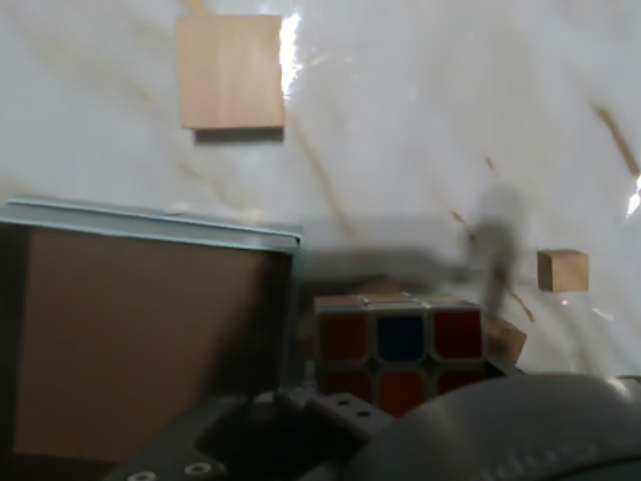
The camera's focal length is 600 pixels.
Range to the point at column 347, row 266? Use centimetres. 34.5 cm
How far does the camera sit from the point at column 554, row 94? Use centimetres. 33.9 cm
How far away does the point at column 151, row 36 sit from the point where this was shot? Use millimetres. 320 mm
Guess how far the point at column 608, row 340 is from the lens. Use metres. 0.363 m
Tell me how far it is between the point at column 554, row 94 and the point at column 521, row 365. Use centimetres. 15.7 cm
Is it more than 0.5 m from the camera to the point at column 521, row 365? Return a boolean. false
